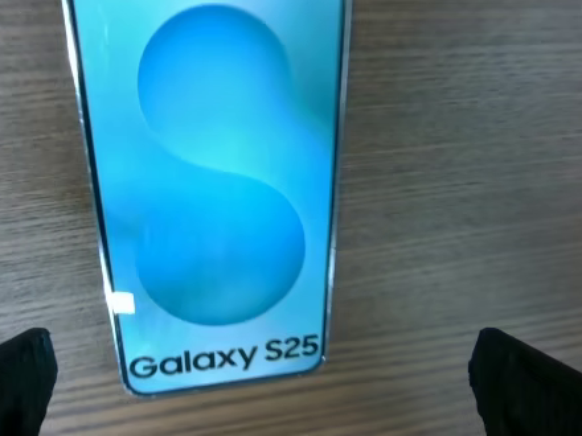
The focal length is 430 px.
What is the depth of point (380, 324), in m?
0.164
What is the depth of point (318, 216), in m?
0.129
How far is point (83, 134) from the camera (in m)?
0.114
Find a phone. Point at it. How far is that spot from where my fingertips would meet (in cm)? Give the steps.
Where the fingertips would meet: pixel (262, 350), depth ~ 9.5 cm
Phone: pixel (208, 38), depth ~ 10.3 cm
Ahead = object depth - fingertip depth = 10.3 - 9.5 = 0.8 cm
Right of the fingertips ~ -1.3 cm
Down from the fingertips ~ -7.2 cm
Distance = sqrt(ahead**2 + right**2 + down**2) = sqrt(0.8**2 + (-1.3)**2 + (-7.2)**2) = 7.4 cm
